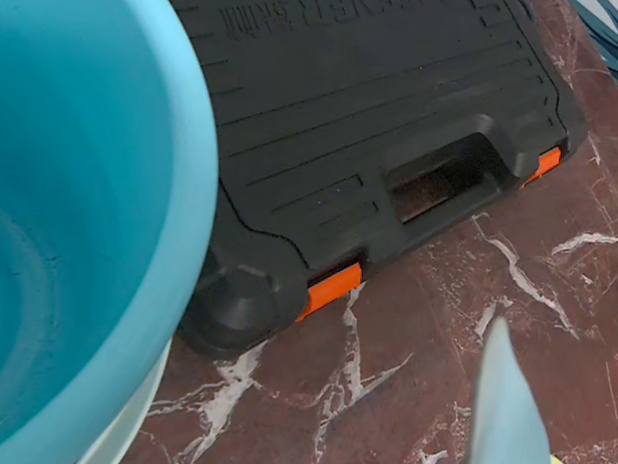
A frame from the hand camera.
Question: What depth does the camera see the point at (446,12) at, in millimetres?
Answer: 440 millimetres

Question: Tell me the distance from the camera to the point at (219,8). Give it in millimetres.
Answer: 357 millimetres

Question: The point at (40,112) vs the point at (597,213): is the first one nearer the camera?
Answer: yes

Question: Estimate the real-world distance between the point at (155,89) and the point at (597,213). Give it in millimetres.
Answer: 482 millimetres

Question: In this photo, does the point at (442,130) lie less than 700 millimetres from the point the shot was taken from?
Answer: yes

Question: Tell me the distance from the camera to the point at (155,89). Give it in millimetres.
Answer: 209 millimetres

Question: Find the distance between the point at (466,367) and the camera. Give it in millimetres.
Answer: 424 millimetres

